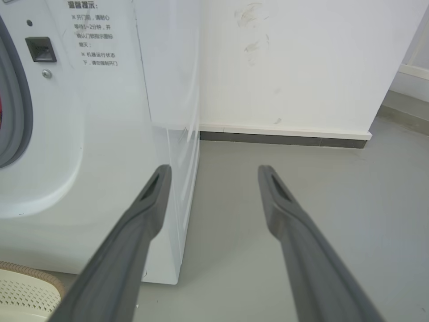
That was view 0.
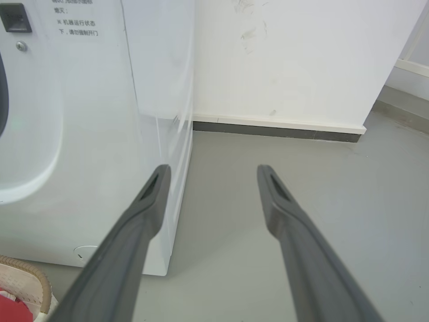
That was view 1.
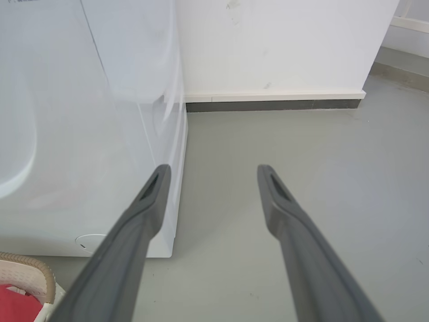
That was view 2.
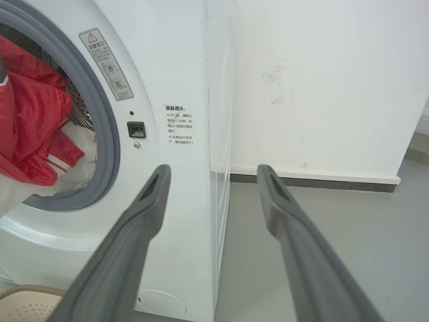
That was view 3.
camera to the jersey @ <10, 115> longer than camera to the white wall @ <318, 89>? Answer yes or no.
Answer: no
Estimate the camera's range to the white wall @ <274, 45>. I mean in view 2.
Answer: Maybe 728 mm.
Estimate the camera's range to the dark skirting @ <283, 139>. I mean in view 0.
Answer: The camera is 921 mm from the dark skirting @ <283, 139>.
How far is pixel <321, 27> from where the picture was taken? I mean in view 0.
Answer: Looks like 673 mm.
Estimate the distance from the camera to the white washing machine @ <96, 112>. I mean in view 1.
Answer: 208 mm, roughly.
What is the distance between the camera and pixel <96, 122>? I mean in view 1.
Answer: About 215 mm from the camera.
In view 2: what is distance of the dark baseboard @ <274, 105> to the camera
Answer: Somewhere near 878 mm.
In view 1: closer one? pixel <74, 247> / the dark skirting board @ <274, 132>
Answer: It looks like pixel <74, 247> is nearer.
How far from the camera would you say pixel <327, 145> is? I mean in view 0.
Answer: 925 mm or so.
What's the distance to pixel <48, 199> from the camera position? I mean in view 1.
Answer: Close to 301 mm.
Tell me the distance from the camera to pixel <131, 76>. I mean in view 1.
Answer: About 188 mm from the camera.
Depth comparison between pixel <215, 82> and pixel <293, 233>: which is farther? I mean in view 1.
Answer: Pixel <215, 82> is more distant.
